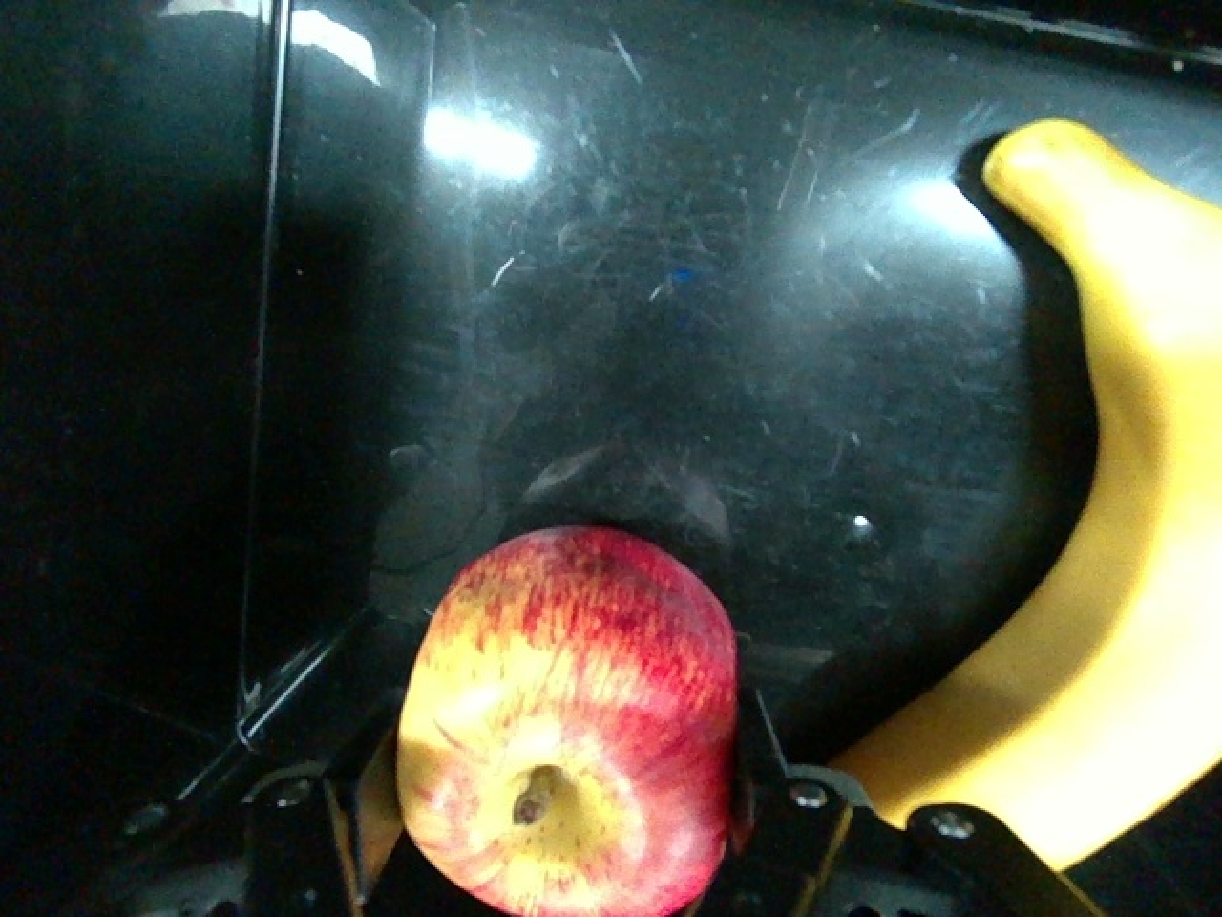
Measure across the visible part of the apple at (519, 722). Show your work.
Real size ≈ 6.0 cm
Opposite edges: (400, 722), (734, 722)
Size in the image = 734 − 400 = 334 px
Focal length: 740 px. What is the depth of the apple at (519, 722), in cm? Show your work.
Distance = focal length × real size / size in the image = 740 × 6.0 / 334 = 13.3 cm
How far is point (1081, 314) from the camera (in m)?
0.15
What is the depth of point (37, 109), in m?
0.11
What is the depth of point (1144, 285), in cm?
12.8
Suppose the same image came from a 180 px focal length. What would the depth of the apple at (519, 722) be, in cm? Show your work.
Distance = focal length × real size / size in the image = 180 × 6.0 / 334 = 3.2 cm
